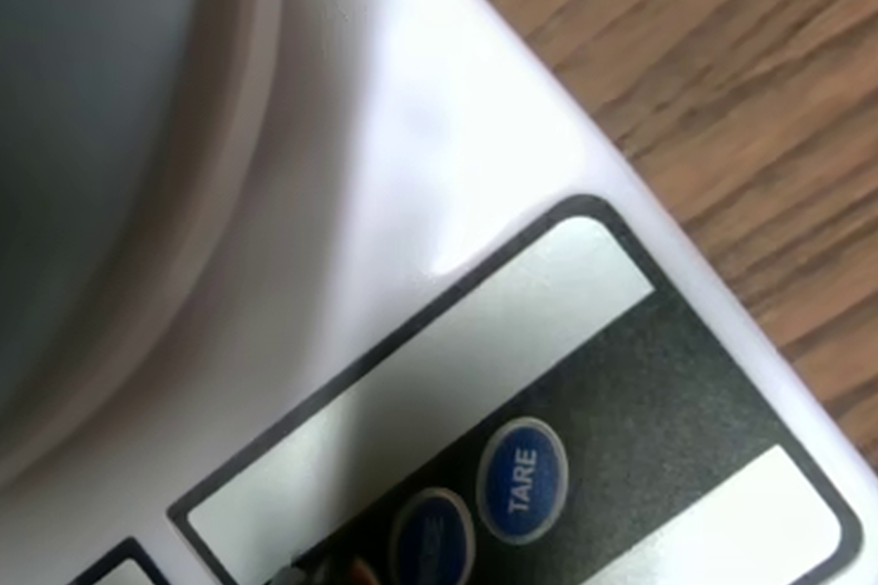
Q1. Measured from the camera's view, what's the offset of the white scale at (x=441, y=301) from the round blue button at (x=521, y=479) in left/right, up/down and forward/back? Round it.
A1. 0.01 metres to the left, 0.02 metres up, 0.00 metres forward

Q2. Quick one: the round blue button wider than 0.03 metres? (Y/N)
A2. N

